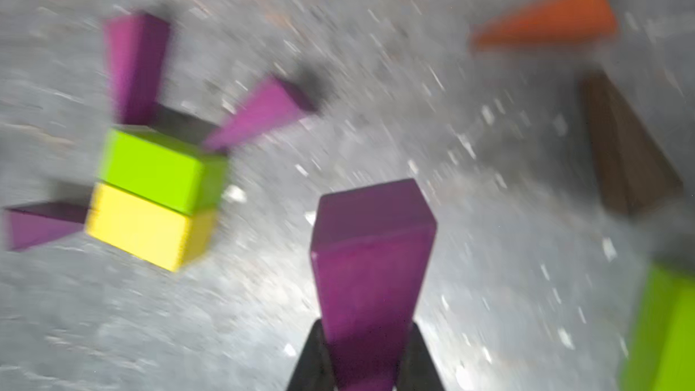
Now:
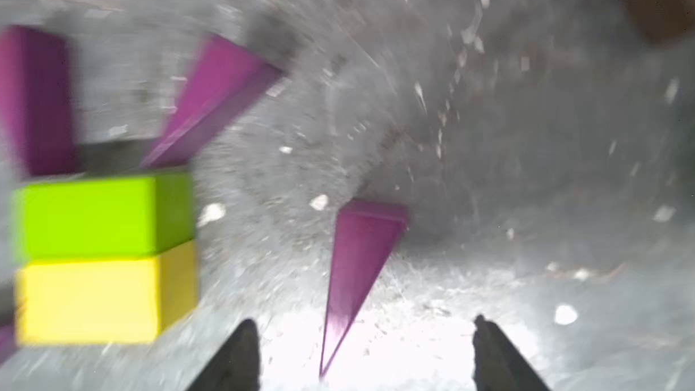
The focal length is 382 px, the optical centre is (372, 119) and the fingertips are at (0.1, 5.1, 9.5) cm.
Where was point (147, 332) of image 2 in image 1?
[169, 263]
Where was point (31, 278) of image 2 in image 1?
[105, 195]
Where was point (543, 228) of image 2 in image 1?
[469, 308]
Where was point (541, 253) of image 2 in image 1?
[460, 323]
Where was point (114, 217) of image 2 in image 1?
[169, 178]
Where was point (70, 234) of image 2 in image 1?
[137, 177]
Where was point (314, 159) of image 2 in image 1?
[318, 185]
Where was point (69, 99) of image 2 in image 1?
[161, 68]
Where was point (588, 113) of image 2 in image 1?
[536, 239]
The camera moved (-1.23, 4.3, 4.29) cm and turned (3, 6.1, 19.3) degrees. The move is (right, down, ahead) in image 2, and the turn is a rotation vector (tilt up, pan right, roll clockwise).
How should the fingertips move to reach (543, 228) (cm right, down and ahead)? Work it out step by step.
Same point in image 1: (469, 308)
Lens distortion: small, but non-square pixels can throw off triangulation
Estimated depth ≈ 16.4 cm
Right of the camera ≈ 7.4 cm
Down from the camera ≈ 4.4 cm
From the fingertips = (right, down, depth) − fingertips = (7.4, 4.4, 16.4) − (0.1, 5.1, 9.5) = (7.3, -0.7, 6.9) cm
Between the fingers? no
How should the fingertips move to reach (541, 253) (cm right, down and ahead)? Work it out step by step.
Same point in image 1: (460, 323)
Lens distortion: small, but non-square pixels can throw off triangulation
Estimated depth ≈ 16.3 cm
Right of the camera ≈ 7.2 cm
Down from the camera ≈ 5.4 cm
From the fingertips = (right, down, depth) − fingertips = (7.2, 5.4, 16.3) − (0.1, 5.1, 9.5) = (7.1, 0.3, 6.8) cm
Between the fingers? no
